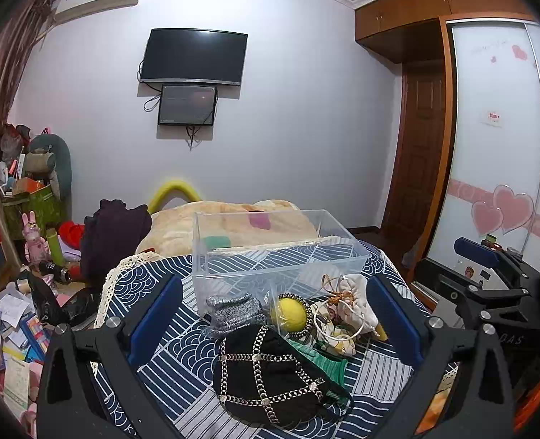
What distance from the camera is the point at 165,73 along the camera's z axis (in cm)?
113.9

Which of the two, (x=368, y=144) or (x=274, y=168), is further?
(x=368, y=144)

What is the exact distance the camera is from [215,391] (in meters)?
0.179

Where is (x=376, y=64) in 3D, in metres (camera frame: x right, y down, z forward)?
(1.104, -1.609, 1.682)

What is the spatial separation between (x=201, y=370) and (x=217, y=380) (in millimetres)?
32

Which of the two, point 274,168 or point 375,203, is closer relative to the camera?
point 274,168

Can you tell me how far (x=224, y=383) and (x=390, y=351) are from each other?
22.5cm

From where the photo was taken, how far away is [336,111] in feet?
5.714

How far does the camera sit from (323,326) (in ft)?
0.798

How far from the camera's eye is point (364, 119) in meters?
1.861

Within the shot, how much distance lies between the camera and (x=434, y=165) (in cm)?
159.4

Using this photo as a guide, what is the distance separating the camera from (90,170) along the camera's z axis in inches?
48.10

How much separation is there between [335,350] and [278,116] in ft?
5.520

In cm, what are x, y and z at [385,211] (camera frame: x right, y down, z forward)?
(130.6, -8.2, 225.1)

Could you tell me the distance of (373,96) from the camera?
1.801 m

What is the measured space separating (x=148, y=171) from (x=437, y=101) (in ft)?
8.561

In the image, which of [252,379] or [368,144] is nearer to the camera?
[252,379]
